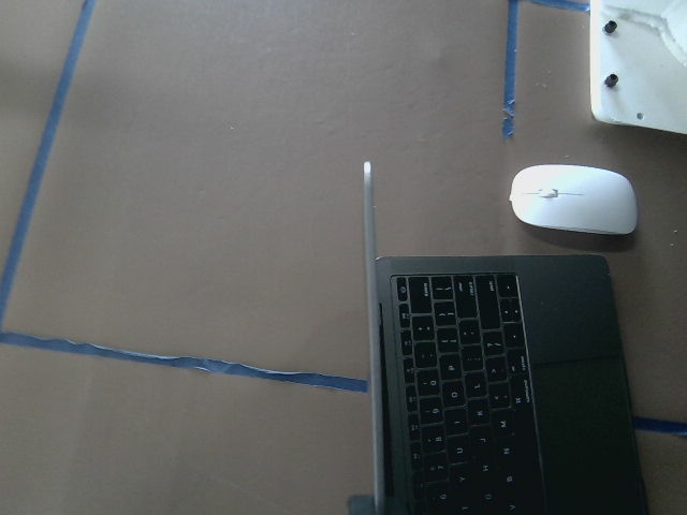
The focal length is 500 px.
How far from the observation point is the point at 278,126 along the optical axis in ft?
1.45

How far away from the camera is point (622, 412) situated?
0.39 metres

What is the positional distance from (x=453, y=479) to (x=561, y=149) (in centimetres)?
30.5

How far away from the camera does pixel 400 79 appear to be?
463 millimetres

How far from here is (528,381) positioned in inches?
14.27

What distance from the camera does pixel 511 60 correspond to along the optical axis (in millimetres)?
477

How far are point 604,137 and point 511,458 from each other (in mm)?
306

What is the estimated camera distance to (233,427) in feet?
1.25

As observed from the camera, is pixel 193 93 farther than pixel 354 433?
Yes

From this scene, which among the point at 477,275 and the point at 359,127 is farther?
the point at 359,127

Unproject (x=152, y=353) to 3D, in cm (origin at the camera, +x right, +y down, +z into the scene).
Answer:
(-14.9, 7.3, 38.8)

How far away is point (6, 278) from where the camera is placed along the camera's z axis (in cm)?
39.2

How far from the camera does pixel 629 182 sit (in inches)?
17.88

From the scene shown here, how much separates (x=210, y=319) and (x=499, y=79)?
34.1 cm

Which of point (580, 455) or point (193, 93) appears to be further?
point (193, 93)

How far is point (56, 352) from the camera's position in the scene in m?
0.38

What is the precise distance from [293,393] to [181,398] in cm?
8.5

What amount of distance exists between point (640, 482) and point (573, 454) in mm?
65

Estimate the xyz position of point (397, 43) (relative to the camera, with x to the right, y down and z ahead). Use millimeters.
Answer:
(51, -205, 471)

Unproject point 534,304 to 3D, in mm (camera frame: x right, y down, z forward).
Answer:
(145, 33, 381)

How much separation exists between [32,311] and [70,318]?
2.9cm
